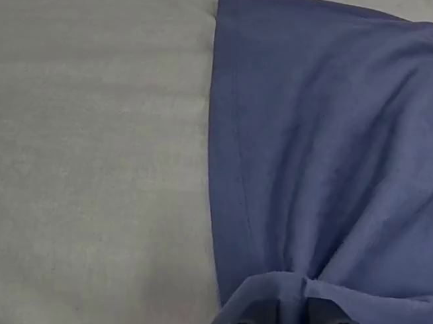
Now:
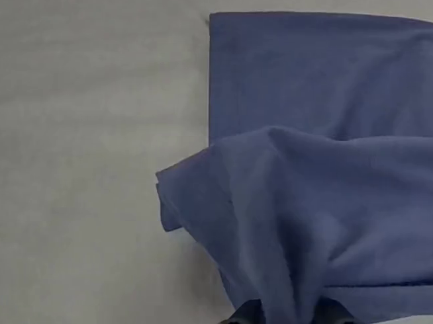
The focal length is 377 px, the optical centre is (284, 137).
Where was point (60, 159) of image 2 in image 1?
[54, 111]
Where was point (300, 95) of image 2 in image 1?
[286, 81]
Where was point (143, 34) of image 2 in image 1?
[143, 21]
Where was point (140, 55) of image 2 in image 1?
[139, 37]
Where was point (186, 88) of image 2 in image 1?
[180, 67]
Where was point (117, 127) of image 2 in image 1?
[112, 90]
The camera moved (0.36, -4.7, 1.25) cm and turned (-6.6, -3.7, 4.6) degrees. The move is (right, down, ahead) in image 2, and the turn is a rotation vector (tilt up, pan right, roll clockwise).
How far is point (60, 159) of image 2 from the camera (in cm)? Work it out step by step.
In image 1: (54, 111)
Lens distortion: too large to triangulate
Depth by eye ~ 22.3 cm
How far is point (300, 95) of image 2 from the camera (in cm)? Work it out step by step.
In image 1: (286, 81)
Lens distortion: small
Without the rotation = (286, 81) rotated by (6.6, 3.7, -4.6) degrees = (304, 35)
Parallax in y = 35 - 95 = -60 px
Pixels from centre = 35 - 137 = -102 px
Depth = (focal length * move down - pixels from centre * move ahead) / parallax = (377 * (-4.7) - (-102) * 1.25) / (-60) = (-1771.9 - (-127.5)) / (-60) = -1644.4 / (-60) = 27.4 cm
